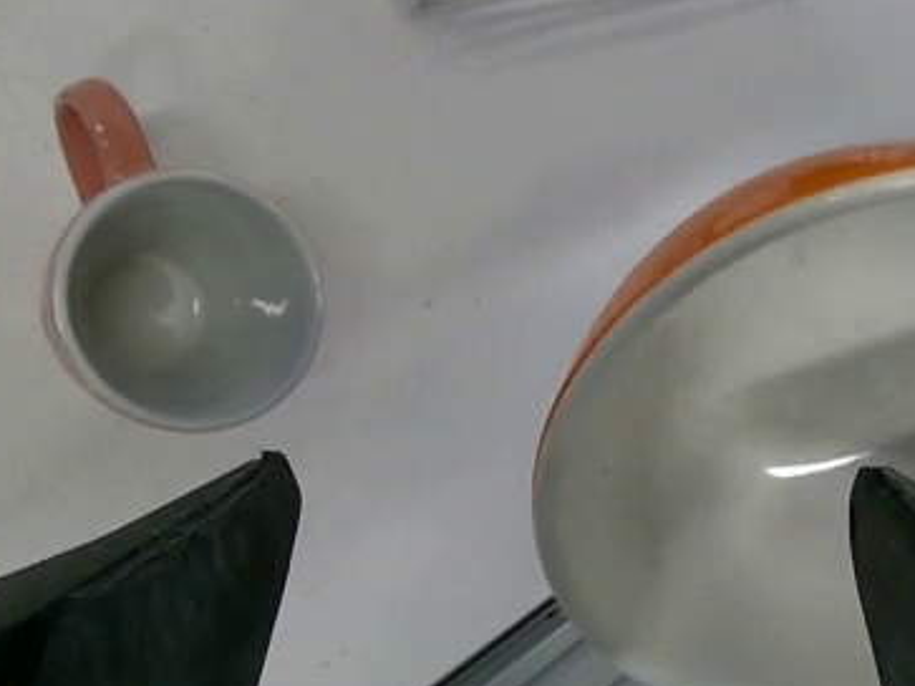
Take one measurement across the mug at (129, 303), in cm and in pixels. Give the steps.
True size ≈ 6.4 cm
Opposite edges: (74, 378), (224, 178)
Size in the image = √((224 − 74)² + (378 − 178)²) = 250 px
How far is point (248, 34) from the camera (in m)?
0.349
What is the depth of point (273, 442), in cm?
35.8
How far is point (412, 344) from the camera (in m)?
0.388
